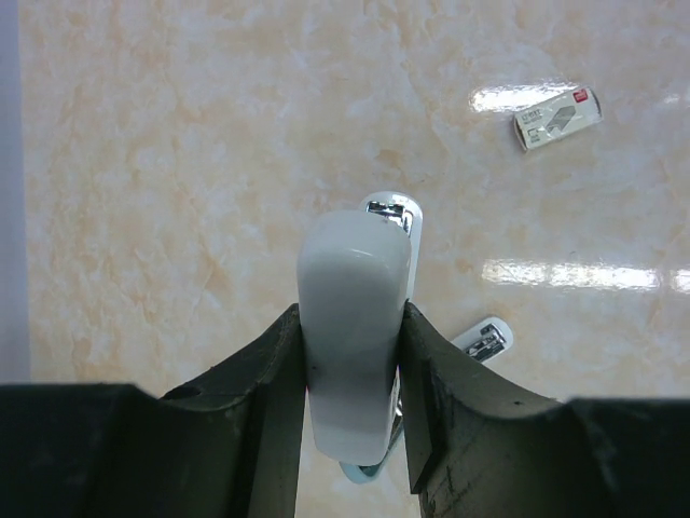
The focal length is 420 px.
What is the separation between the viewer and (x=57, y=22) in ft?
1.47

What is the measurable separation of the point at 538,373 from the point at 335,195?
0.23 m

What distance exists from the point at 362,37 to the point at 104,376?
0.45 meters

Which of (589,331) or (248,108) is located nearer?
(589,331)

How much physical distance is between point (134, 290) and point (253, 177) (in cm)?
18.5

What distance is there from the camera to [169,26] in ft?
1.35

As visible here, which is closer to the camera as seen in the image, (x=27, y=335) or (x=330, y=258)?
(x=330, y=258)

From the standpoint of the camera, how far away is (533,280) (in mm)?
341

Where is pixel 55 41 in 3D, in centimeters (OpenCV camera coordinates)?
(-32.0, -23.6, 45.2)

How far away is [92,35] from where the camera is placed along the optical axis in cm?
43.9

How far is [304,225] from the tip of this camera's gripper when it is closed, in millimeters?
250

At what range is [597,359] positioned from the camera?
13.06 inches

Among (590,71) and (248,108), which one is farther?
(248,108)

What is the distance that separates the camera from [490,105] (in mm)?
339

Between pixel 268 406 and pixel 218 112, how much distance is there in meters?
0.38

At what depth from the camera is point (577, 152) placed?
1.065 ft

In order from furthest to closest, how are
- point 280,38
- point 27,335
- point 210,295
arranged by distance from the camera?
point 27,335 → point 210,295 → point 280,38

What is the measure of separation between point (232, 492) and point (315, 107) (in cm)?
35.7

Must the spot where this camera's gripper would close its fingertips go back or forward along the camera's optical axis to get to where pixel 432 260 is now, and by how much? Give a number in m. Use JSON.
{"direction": "forward", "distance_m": 0.212}

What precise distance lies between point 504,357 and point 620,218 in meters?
0.14

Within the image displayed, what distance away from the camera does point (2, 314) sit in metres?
0.48

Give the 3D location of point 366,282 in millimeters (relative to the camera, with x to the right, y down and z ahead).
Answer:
(4, 5, 103)

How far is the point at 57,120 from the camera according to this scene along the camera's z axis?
18.10 inches

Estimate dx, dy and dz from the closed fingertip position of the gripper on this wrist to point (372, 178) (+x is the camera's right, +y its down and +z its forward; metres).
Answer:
(0.018, -0.090, 0.220)

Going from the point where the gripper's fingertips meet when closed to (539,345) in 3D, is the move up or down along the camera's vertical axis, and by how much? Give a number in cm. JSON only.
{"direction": "down", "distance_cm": 5.1}

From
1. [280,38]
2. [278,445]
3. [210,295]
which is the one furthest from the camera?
[210,295]

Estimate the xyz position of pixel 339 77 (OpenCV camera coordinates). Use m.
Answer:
(-0.010, -0.161, 0.371)
